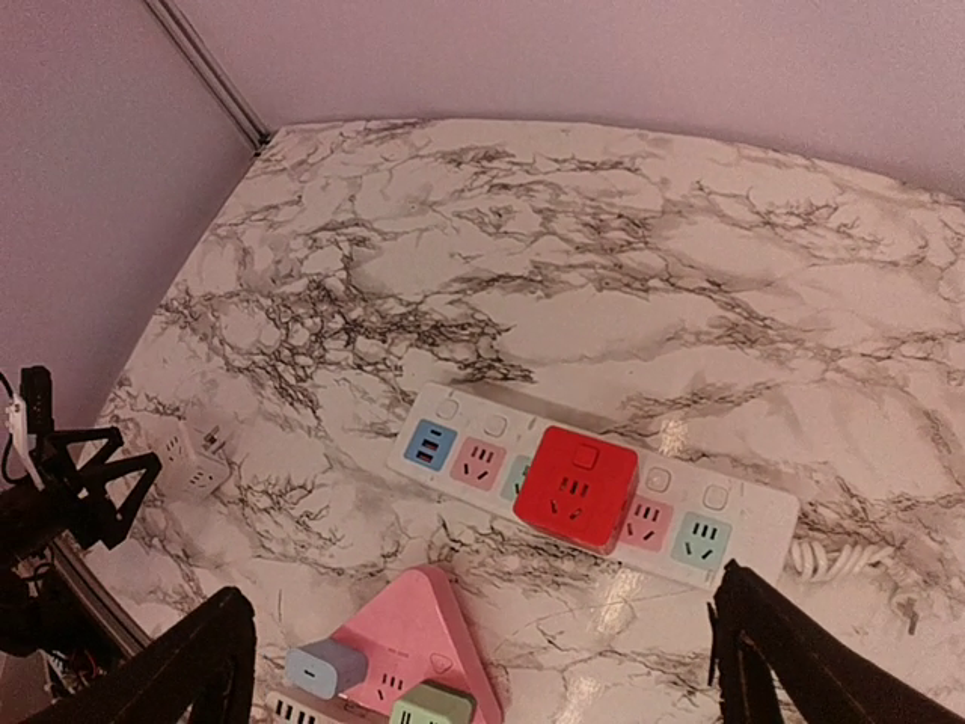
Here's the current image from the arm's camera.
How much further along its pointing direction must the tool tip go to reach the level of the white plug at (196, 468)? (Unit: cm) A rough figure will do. 28
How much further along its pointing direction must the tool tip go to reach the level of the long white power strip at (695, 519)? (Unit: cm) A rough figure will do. 17
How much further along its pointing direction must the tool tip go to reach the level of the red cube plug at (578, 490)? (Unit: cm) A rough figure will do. 16
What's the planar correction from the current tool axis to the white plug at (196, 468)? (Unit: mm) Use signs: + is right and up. [-254, -193]
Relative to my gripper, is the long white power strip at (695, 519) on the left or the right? right
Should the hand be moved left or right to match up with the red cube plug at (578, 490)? right
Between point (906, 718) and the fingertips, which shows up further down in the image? point (906, 718)
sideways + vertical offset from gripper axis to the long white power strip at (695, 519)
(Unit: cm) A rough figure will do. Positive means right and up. [15, -14]
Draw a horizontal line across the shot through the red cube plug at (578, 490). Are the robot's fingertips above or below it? below
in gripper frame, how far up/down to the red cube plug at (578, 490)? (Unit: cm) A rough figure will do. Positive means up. -11
